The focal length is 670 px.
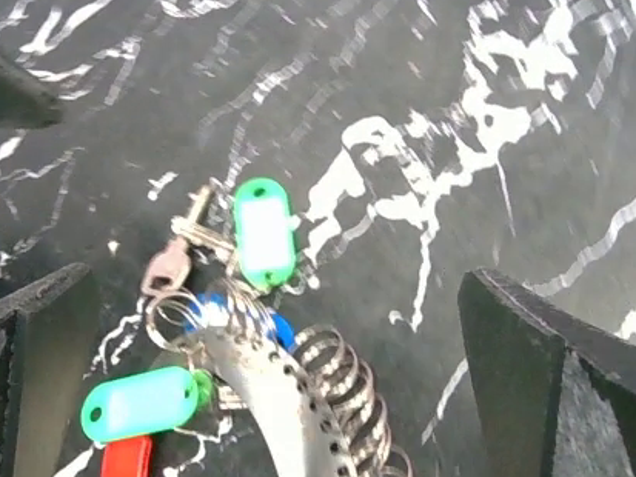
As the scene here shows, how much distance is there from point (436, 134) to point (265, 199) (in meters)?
0.076

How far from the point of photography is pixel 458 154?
10.43 inches

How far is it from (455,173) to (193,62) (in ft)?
0.480

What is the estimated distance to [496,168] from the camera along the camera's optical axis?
258 mm

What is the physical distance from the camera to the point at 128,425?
246mm

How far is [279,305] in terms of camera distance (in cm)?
26.5

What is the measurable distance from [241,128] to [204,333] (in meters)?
0.095

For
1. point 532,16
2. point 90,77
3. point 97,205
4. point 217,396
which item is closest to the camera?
point 217,396

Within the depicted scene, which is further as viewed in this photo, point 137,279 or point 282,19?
point 282,19

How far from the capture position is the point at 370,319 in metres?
0.251

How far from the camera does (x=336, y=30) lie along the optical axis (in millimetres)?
308

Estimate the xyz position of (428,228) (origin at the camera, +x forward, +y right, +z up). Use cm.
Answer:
(25.7, 4.2, 0.4)

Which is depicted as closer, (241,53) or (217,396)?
(217,396)

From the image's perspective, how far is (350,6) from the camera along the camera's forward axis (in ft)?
1.016

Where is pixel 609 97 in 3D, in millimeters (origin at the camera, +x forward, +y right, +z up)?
(255, 112, 54)

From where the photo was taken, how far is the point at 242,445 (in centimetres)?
24.8

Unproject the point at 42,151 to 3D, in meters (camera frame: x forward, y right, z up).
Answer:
(0.336, -0.140, 0.044)

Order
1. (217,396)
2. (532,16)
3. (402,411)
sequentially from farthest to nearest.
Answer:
(532,16) → (217,396) → (402,411)

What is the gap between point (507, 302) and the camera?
117 millimetres

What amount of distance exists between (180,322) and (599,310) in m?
0.159

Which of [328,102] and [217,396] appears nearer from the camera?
[217,396]

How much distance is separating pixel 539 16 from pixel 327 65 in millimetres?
94

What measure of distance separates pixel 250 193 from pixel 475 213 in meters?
0.094
